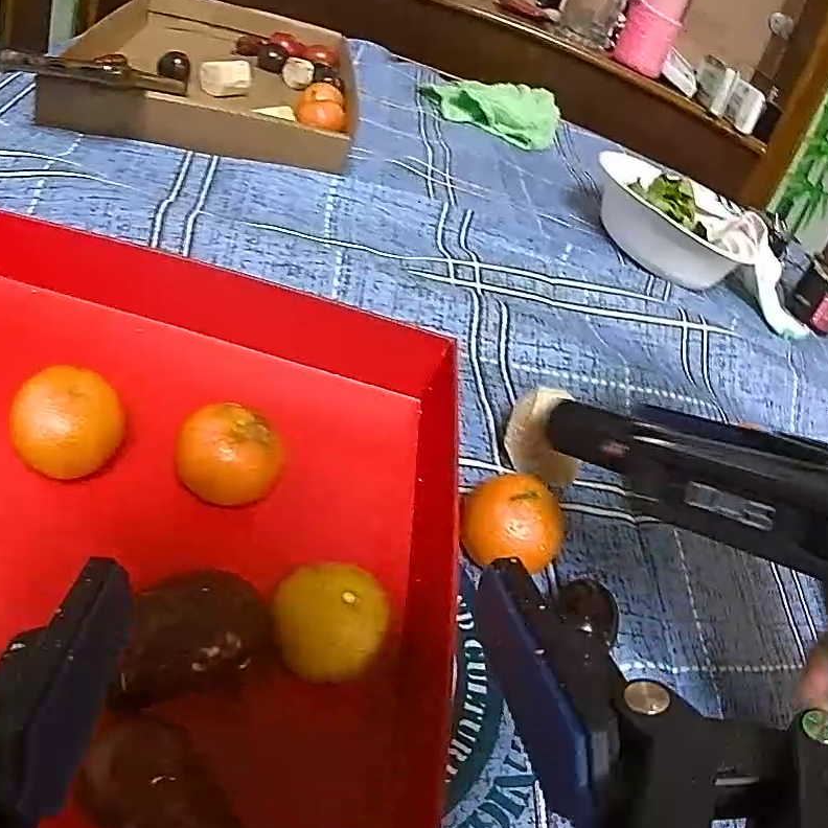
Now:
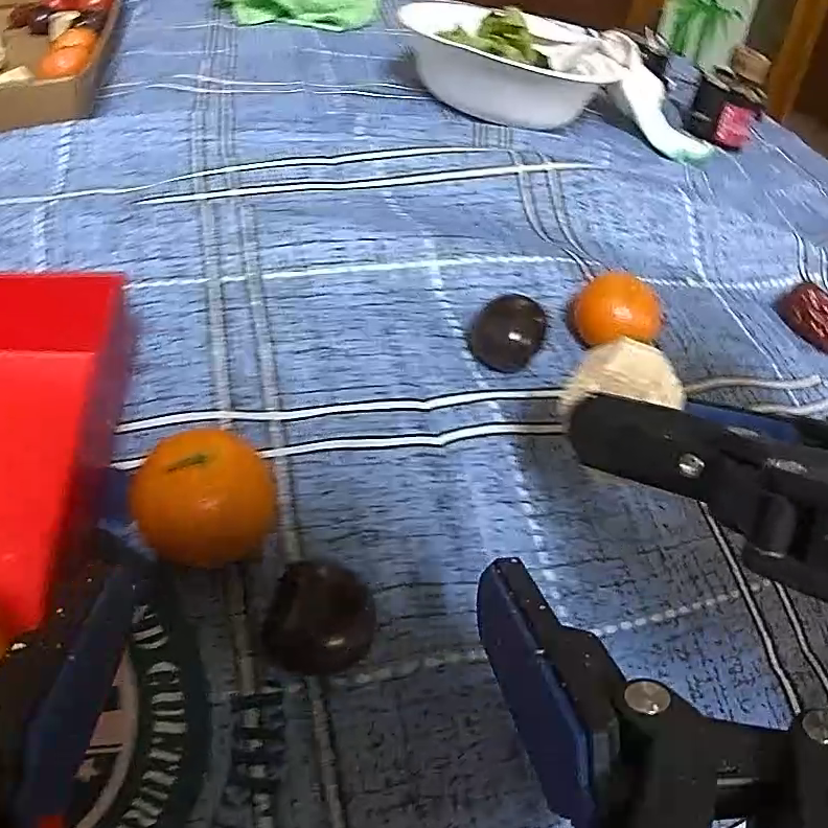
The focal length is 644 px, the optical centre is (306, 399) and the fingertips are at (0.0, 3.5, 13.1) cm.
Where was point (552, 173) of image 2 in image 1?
[706, 333]
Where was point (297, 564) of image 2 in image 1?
[572, 585]
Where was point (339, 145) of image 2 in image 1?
[554, 267]
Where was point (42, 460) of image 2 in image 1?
[388, 472]
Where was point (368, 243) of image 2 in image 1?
[587, 359]
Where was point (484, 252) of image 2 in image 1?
[660, 386]
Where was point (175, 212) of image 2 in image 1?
[450, 293]
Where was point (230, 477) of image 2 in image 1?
[550, 514]
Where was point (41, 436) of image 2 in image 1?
[381, 452]
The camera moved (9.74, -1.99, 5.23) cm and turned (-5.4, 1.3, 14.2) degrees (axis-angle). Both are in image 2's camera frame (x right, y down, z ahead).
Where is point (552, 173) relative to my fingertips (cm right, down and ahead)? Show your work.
Match in image 1: (706, 333)
Lens distortion: too large to triangulate
Depth by eye ≈ 29.0 cm
Right of the camera ≈ 12.3 cm
Down from the camera ≈ -11.3 cm
From the fingertips = (right, down, depth) - fingertips = (12.3, -11.3, 29.0) - (0.0, 3.5, 13.1) = (12.3, -14.8, 15.9) cm
Between the fingers? no
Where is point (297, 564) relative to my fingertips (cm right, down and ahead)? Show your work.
Match in image 1: (572, 585)
Lens distortion: too large to triangulate
Depth by eye ≈ 14.7 cm
Right of the camera = (x - centre x) × depth / focal length = (297 - 306) × 14.7 / 644 = -0.2 cm
Down from the camera = (y - centre y) × depth / focal length = (564 - 399) × 14.7 / 644 = 3.8 cm
From the fingertips = (right, down, depth) - fingertips = (-0.2, 3.8, 14.7) - (0.0, 3.5, 13.1) = (-0.2, 0.3, 1.6) cm
Between the fingers? maybe
